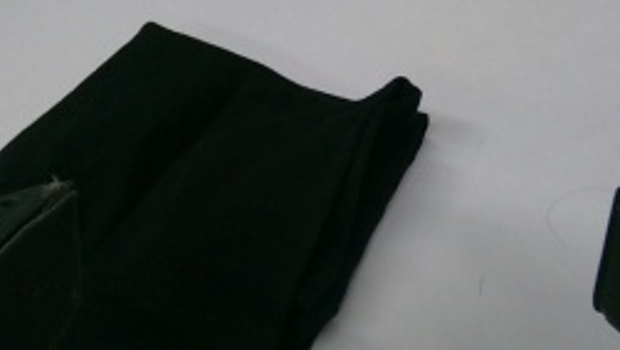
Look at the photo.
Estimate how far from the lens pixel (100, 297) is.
roughly 21 cm
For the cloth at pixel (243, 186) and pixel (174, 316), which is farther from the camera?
the cloth at pixel (243, 186)
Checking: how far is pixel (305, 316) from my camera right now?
roughly 19 cm
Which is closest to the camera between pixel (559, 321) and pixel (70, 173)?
pixel (559, 321)
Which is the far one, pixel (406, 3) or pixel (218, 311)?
pixel (406, 3)
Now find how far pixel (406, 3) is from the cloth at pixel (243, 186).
roughly 14 cm
